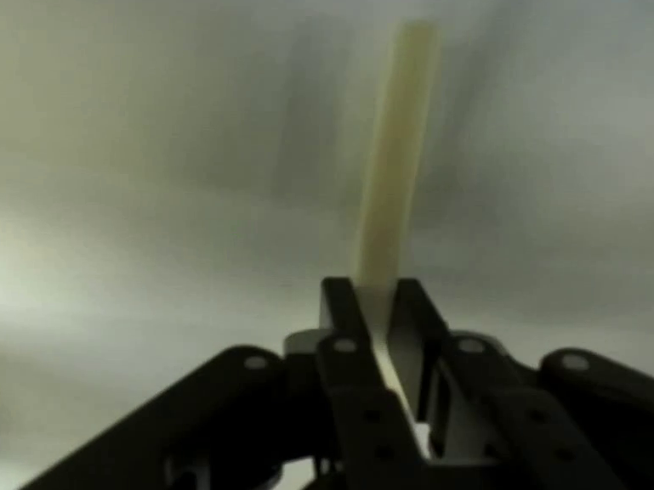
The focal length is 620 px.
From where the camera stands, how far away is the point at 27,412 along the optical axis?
199 millimetres

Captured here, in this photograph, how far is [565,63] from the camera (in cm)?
15.3

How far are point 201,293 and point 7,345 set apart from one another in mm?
61

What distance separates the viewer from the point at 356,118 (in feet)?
0.495

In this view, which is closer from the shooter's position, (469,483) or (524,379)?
(469,483)

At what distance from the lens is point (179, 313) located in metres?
0.182

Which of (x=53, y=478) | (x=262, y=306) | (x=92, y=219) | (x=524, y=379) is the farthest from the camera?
(x=262, y=306)

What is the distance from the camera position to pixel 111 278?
16.9 cm

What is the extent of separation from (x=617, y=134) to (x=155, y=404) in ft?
0.439

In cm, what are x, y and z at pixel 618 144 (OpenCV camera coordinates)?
(7.4, -2.6, 17.1)

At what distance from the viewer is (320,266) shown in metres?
0.180

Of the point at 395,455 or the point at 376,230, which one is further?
the point at 376,230

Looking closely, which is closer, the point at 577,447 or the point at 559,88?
the point at 577,447

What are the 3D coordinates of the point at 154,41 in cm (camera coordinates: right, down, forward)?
(-3.6, -4.3, 12.9)

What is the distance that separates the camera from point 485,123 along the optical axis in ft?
0.522

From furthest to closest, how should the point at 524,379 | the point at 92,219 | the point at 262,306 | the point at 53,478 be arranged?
the point at 262,306 > the point at 92,219 > the point at 524,379 > the point at 53,478

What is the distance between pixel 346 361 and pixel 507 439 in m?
0.036

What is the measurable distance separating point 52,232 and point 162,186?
0.032 metres

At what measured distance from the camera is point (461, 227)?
180 mm

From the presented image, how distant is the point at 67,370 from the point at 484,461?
139 mm

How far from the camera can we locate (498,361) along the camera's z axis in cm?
12.8

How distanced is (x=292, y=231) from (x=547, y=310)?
0.305ft

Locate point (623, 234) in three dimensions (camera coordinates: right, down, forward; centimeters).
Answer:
(8.6, -0.3, 19.4)
